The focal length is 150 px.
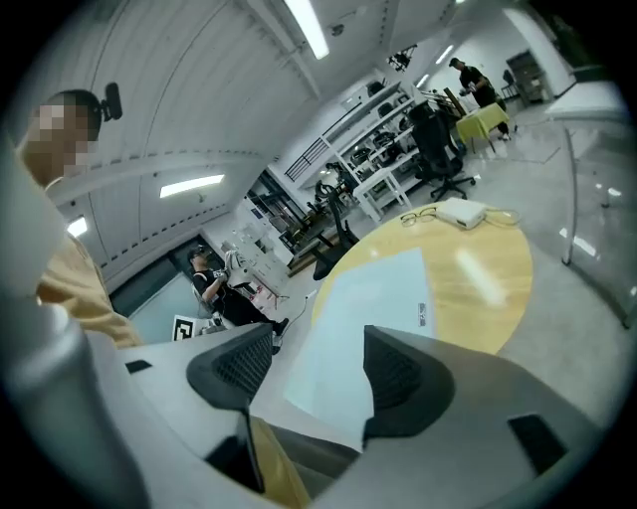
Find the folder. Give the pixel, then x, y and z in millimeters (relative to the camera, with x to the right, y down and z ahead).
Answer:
(370,316), at (92, 113, 237)

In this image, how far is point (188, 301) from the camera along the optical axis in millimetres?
2598

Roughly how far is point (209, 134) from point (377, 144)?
2.916 metres

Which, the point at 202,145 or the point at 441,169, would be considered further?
the point at 202,145

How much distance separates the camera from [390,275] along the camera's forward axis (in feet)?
0.912

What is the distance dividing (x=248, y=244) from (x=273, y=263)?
2.723ft

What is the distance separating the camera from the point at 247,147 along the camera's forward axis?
8.876 ft

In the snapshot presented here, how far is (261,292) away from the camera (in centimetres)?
333.5

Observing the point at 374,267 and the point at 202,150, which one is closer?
the point at 374,267

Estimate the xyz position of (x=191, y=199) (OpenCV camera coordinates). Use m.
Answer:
(-2.675, -1.100, 2.573)

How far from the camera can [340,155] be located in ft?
8.300

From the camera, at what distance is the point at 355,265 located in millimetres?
528

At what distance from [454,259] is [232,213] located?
5.118m

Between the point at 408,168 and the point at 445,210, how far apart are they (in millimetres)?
3564

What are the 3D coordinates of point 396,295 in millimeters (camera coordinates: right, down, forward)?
(136, 77, 233)

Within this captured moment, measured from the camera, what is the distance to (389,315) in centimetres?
21.3

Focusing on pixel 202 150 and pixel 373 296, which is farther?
pixel 202 150

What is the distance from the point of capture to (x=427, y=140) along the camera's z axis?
1186mm
